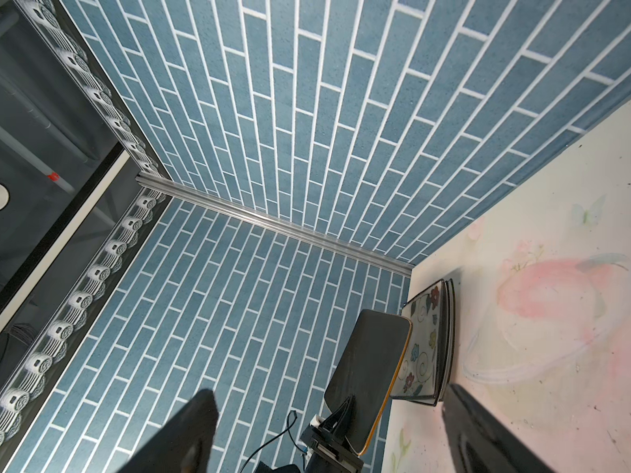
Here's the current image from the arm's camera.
depth to the spot at pixel (219,217) (cm) = 91.2
the spot at pixel (373,26) to the spot at pixel (219,217) straight line (cm) = 70.9
the spot at pixel (413,119) camera distance (cm) = 45.1
measured depth of the spot at pixel (442,449) (cm) = 43.0
the spot at pixel (465,411) observed depth (cm) = 7.4
the spot at pixel (373,26) range from camera (cm) = 36.0
